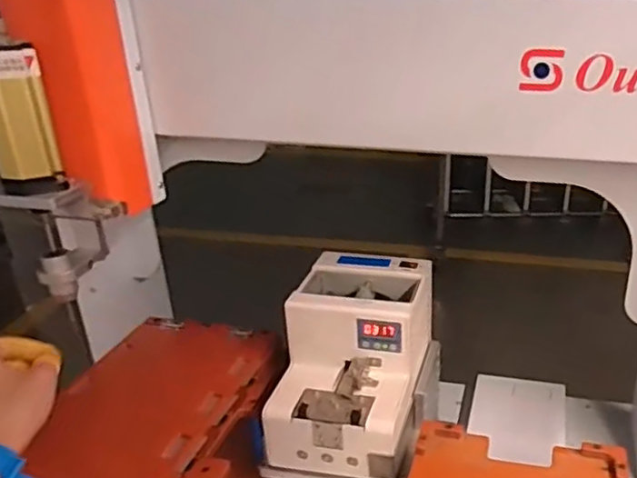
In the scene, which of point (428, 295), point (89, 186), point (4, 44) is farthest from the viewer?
point (428, 295)

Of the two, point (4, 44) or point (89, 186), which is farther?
point (89, 186)

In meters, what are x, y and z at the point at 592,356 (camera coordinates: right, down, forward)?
(1.025, 0.442, 2.218)

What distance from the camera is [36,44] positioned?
1.801 feet

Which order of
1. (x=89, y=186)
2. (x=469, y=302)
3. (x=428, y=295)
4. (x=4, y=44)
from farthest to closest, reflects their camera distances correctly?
(x=469, y=302)
(x=428, y=295)
(x=89, y=186)
(x=4, y=44)

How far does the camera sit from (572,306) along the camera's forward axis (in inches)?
89.12

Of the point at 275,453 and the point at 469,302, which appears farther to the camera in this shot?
the point at 469,302

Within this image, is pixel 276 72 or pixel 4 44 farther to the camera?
pixel 276 72

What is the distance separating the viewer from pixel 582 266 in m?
2.25

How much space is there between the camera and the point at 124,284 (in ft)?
2.70

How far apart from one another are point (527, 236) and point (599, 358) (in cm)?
65.4

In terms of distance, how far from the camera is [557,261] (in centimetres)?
232.1

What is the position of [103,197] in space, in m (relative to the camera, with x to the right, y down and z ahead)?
(-0.184, -0.035, 0.611)

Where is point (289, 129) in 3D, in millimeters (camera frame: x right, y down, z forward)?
(-23, -105, 642)

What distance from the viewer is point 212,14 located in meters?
0.62

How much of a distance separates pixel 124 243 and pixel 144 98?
21.6cm

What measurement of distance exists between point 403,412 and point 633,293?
0.914 feet

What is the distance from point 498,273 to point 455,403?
1.67m

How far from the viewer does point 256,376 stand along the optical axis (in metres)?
0.67

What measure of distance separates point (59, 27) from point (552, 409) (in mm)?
655

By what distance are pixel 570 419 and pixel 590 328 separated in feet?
5.32

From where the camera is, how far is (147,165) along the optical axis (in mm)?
649

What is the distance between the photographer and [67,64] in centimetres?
56.9
